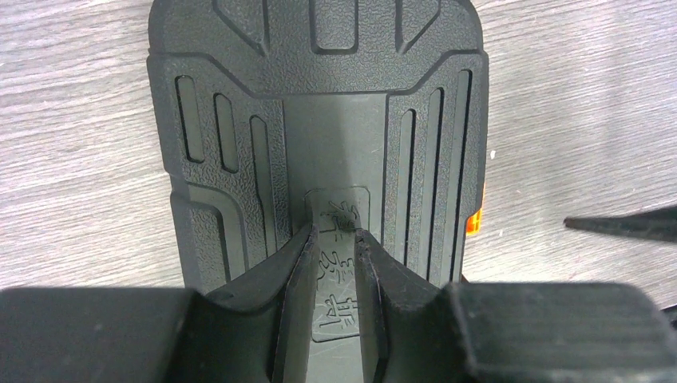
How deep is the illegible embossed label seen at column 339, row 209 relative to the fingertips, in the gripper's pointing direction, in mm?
Looks like 7 millimeters.

